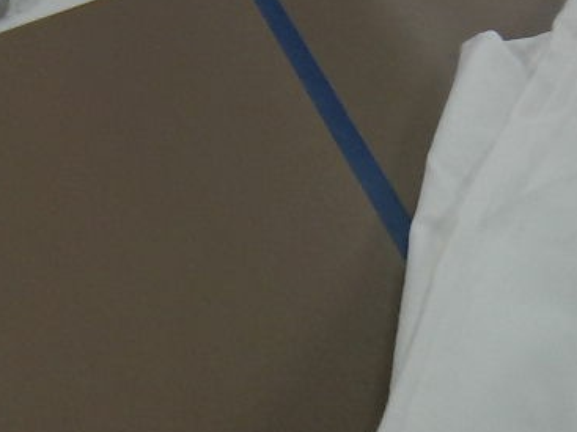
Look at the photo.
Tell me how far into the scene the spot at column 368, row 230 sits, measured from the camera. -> 11 inches
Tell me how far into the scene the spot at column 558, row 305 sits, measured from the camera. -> 9 inches
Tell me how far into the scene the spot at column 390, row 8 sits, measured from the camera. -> 13 inches
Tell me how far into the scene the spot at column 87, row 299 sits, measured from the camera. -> 11 inches
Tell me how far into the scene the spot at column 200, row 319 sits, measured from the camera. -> 10 inches
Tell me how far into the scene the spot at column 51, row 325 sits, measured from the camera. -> 10 inches
